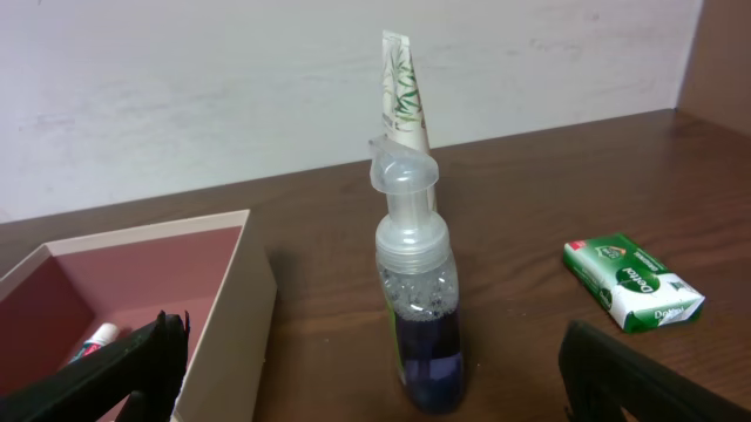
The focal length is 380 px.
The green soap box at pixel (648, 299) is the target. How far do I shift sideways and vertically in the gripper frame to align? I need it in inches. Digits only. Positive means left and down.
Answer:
(-7.8, 4.0)
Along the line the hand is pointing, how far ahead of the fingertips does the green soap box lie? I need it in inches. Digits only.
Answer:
5.9
